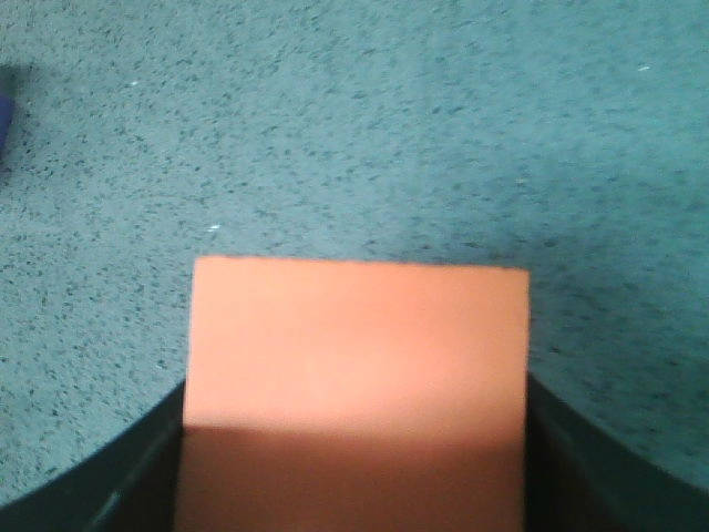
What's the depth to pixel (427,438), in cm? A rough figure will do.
8 cm

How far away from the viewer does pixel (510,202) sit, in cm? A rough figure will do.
23 cm

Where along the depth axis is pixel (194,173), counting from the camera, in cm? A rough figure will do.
27 cm

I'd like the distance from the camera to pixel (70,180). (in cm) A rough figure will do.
28 cm

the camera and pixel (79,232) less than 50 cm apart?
yes

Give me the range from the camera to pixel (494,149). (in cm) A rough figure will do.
24 cm

